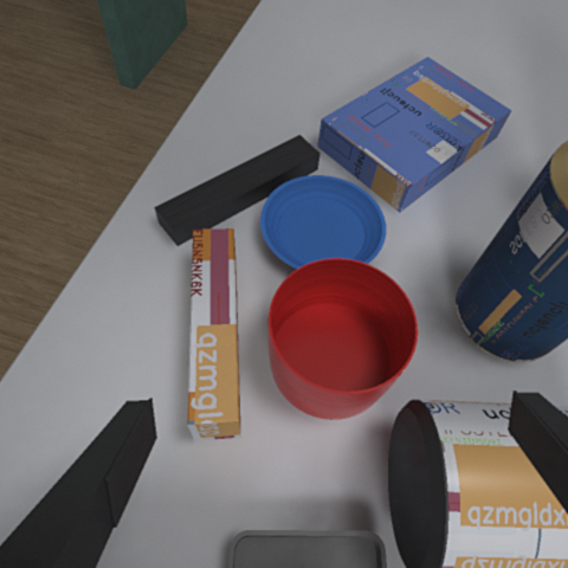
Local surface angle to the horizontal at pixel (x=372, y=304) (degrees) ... 87
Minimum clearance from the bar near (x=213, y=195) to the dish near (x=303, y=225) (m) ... 0.006
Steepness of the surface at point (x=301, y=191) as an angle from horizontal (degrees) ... 45
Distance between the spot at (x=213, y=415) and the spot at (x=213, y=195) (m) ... 0.150
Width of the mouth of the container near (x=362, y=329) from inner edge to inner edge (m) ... 0.071
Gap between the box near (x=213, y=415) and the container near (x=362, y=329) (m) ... 0.016
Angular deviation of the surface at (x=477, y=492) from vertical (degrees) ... 80
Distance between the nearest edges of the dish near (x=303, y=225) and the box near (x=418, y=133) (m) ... 0.015
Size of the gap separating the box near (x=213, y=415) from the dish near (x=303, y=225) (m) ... 0.019
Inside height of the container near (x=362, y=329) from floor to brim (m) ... 0.045
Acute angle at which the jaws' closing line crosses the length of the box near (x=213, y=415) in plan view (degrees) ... 86
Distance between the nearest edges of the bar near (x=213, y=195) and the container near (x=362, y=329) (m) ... 0.083
